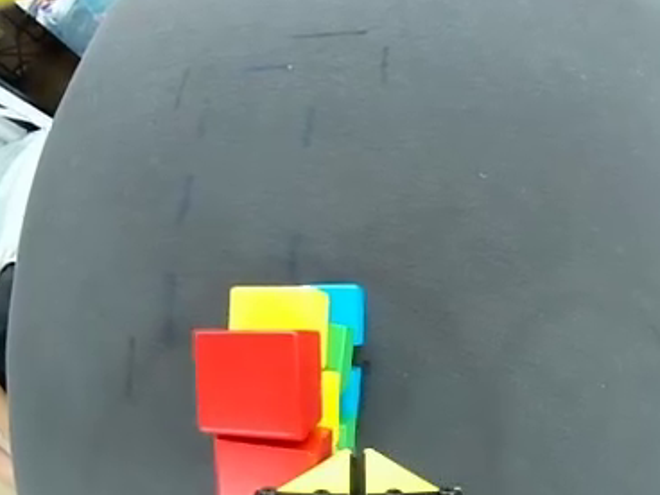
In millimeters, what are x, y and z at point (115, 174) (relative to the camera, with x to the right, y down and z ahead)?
(-175, -66, 272)

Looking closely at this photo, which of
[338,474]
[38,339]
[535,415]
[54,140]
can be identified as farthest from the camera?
[54,140]

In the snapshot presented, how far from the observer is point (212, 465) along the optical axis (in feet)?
0.671

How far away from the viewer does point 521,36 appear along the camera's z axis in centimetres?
24.0

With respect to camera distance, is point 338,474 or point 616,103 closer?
point 338,474

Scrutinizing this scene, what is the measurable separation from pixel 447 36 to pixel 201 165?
0.205m

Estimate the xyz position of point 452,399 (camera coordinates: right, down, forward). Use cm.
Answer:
(6.9, 8.3, 19.0)

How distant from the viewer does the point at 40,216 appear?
0.285 metres

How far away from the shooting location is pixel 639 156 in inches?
7.93

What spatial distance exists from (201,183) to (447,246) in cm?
16.8

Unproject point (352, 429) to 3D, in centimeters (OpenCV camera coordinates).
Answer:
(1.1, 9.1, 17.4)

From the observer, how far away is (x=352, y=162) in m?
0.235

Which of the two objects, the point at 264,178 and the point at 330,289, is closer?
the point at 330,289

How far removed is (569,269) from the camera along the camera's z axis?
0.194 m

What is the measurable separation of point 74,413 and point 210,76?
29.2cm

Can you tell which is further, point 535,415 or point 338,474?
point 535,415

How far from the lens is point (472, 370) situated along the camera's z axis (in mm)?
192

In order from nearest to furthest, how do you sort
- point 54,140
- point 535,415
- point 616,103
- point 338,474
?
1. point 338,474
2. point 535,415
3. point 616,103
4. point 54,140

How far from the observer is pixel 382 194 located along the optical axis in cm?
22.6

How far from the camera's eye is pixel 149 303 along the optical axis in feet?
0.781

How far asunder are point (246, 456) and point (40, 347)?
10.89 inches

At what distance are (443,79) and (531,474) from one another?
26.4 cm

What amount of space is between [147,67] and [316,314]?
308 millimetres
